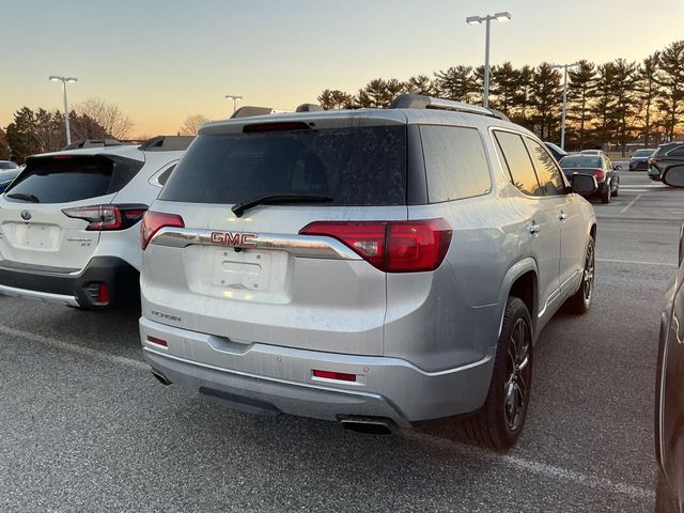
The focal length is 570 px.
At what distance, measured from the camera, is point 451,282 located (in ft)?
7.87

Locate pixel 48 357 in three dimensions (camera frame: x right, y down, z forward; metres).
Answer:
(-2.32, 0.80, 4.53)

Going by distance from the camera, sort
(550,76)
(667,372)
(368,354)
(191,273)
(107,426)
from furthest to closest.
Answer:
1. (550,76)
2. (107,426)
3. (191,273)
4. (368,354)
5. (667,372)

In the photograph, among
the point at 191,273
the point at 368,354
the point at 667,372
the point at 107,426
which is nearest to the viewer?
the point at 667,372

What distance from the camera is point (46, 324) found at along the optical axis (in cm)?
546

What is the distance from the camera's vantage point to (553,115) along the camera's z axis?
244 feet

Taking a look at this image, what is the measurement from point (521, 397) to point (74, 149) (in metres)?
4.68

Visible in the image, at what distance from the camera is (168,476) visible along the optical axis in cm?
281

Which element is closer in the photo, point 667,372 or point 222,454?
point 667,372

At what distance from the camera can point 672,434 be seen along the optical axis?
1.56m

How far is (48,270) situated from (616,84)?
8343 centimetres

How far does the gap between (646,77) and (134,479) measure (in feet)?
286

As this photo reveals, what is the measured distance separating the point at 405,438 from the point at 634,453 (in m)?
1.17

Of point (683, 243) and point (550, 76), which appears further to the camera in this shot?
point (550, 76)

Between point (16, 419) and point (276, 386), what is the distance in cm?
198

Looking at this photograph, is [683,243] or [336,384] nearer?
[336,384]

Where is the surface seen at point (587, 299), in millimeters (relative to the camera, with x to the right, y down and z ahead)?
(2382, 420, 5555)

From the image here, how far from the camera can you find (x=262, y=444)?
3.13m

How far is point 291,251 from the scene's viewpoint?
243cm

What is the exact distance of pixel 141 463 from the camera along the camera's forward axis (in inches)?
115

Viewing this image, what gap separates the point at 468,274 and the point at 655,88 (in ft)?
286

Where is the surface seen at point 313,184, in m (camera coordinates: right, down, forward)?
(-0.12, -0.32, 2.50)

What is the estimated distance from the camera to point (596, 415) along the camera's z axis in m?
3.37
